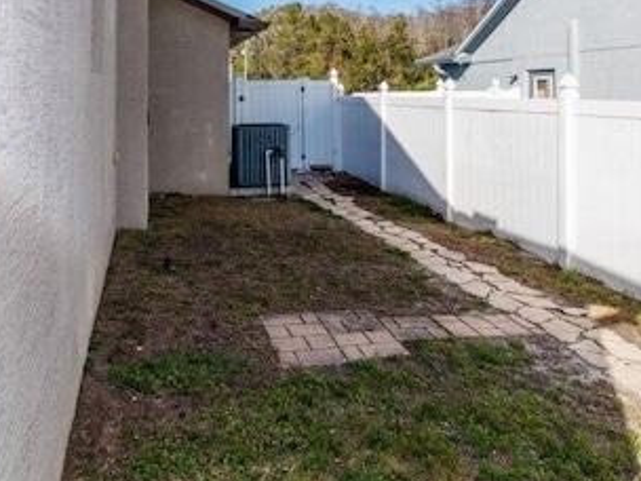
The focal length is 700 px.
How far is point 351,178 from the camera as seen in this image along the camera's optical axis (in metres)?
15.3

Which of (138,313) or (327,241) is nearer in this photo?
(138,313)

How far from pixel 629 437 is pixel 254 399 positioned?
79.9 inches

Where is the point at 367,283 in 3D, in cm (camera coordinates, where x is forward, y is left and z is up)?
(676, -45, -39)

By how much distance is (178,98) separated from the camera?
35.1 ft

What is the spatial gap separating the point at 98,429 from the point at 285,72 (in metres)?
26.5

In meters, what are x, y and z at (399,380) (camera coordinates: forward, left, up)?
(4.45, -0.48, -0.85)

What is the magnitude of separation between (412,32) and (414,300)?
1178 inches

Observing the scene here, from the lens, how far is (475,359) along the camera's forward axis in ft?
16.0

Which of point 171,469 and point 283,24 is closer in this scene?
point 171,469

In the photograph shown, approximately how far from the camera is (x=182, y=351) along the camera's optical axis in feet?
15.8

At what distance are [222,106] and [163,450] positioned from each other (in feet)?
26.3

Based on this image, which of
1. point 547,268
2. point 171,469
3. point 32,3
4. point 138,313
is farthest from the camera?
point 547,268

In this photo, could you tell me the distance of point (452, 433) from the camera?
3.83 meters

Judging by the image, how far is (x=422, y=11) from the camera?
114 ft

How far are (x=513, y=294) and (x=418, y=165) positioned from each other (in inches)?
207

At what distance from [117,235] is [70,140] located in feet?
15.7

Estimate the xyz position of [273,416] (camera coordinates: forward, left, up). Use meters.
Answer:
(3.94, 0.26, -0.94)

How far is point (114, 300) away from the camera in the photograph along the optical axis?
19.0 ft

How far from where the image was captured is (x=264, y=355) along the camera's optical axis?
4840 millimetres

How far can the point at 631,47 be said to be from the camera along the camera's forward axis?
1123 cm

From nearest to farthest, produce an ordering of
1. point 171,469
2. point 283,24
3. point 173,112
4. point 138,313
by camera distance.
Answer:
point 171,469 < point 138,313 < point 173,112 < point 283,24
